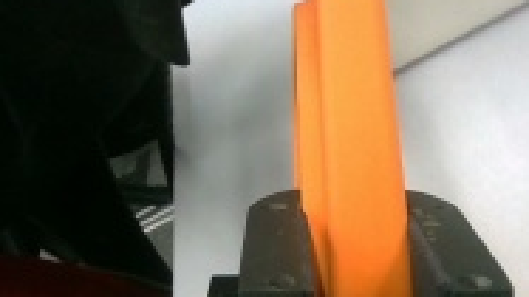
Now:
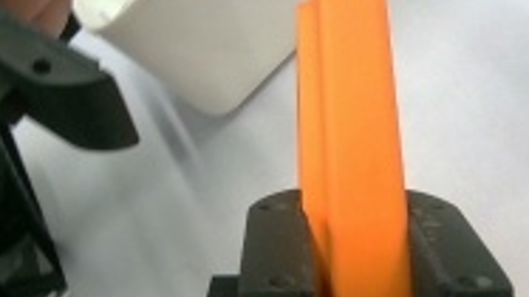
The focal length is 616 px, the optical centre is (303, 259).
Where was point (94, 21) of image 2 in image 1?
out of view
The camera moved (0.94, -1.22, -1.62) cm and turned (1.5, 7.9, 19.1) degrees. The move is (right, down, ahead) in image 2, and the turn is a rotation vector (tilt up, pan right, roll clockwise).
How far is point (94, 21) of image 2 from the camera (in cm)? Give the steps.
Match in image 1: out of view, so can't triangulate
Depth ≈ 29.9 cm
